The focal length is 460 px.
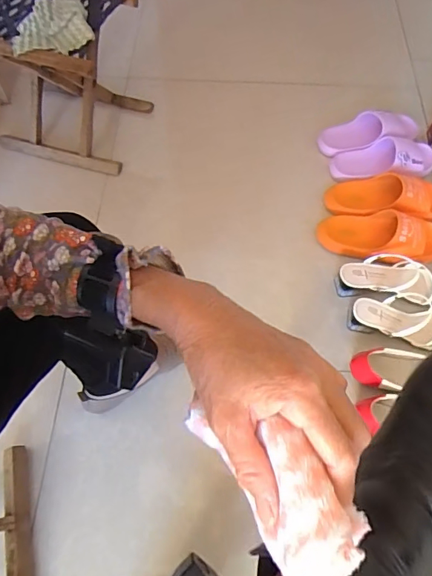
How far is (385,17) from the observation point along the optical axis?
1.312 m

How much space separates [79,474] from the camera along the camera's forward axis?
794 mm

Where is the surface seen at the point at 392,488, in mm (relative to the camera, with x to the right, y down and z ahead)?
(113, 128, 308)

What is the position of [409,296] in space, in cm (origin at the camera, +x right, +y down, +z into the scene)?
(38.1, 1.5, 91.7)

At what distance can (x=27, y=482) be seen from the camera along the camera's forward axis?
773 mm

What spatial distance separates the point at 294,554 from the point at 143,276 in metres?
0.181

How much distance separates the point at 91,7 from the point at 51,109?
39.3cm

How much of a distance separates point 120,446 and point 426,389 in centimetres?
60.7

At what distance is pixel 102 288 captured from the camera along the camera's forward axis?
1.026 ft

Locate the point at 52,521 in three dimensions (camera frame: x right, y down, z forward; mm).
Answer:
(-265, 377, 761)

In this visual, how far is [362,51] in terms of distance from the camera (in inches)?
50.72

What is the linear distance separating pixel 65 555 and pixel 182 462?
22.6 centimetres

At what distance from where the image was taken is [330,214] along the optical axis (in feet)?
3.385

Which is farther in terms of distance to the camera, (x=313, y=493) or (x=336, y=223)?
(x=336, y=223)

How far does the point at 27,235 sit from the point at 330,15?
1.381 meters

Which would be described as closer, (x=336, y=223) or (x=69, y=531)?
(x=69, y=531)

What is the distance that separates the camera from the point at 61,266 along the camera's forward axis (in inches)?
12.64

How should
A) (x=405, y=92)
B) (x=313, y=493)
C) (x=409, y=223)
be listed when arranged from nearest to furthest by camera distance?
(x=313, y=493)
(x=409, y=223)
(x=405, y=92)

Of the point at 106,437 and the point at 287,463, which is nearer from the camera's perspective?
the point at 287,463

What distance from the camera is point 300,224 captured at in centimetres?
101.6

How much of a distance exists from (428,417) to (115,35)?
139.6 centimetres

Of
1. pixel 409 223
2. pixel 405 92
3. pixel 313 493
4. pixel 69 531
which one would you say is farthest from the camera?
pixel 405 92

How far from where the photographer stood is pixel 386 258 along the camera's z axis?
0.944 m
